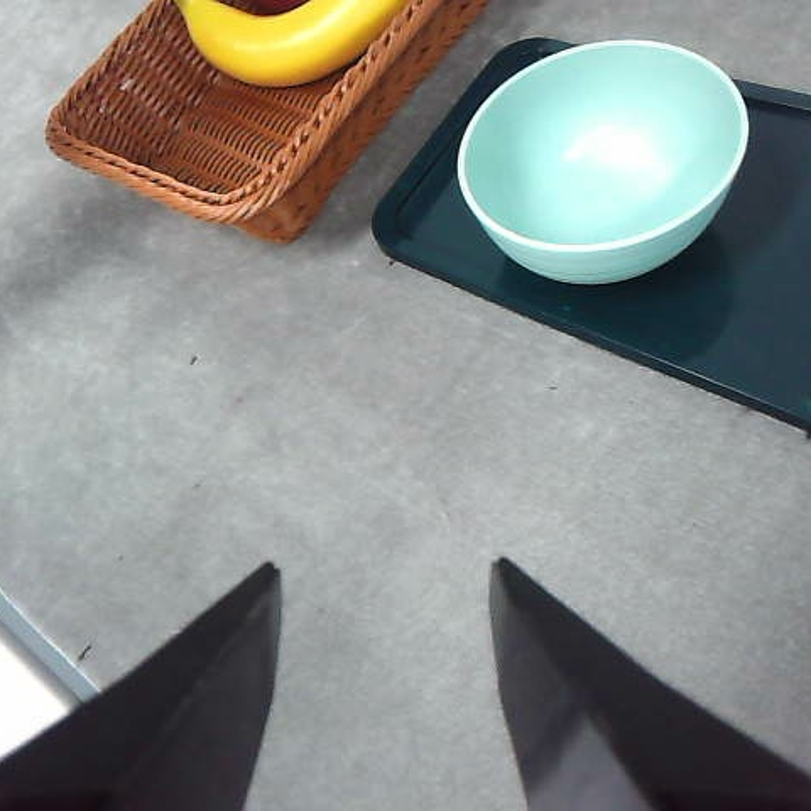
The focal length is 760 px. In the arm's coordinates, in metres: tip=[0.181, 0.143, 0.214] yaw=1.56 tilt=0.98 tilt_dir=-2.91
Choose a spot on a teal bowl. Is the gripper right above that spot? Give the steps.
Teal bowl: pixel (598, 159)
Spot straight below the gripper: (563, 757)
Offset right in the image ≈ 0.055 m
Offset up in the image ≈ 0.268 m
Image right, in the arm's axes = (cos(yaw), sin(yaw)) = (cos(1.56), sin(1.56)) = (0.011, 1.000)
Image up, in the arm's axes = (-sin(yaw), cos(yaw)) = (-1.000, 0.011)
Move = offset right * image right + offset up * image up = 0.055 * (0.011, 1.000) + 0.268 * (-1.000, 0.011) = (-0.267, 0.058) m
New position = tip + move = (0.181, 0.143) + (-0.267, 0.058) = (-0.086, 0.201) m
Distance to move = sqrt((-0.267)^2 + 0.058^2) = 0.273 m
Lined up (within 0.02 m)? 0.273 >= 0.02, so no
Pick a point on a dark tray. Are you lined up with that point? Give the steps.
Dark tray: pixel (779, 313)
Spot straight below the gripper: (563, 757)
Offset right in the image ≈ 0.114 m
Offset up in the image ≈ 0.169 m
Image right, in the arm's axes = (cos(yaw), sin(yaw)) = (cos(1.56), sin(1.56)) = (0.011, 1.000)
Image up, in the arm's axes = (-sin(yaw), cos(yaw)) = (-1.000, 0.011)
Move = offset right * image right + offset up * image up = 0.114 * (0.011, 1.000) + 0.169 * (-1.000, 0.011) = (-0.168, 0.116) m
New position = tip + move = (0.181, 0.143) + (-0.168, 0.116) = (0.013, 0.259) m
Distance to move = sqrt((-0.168)^2 + 0.116^2) = 0.204 m
Lined up (within 0.02 m)? 0.204 >= 0.02, so no
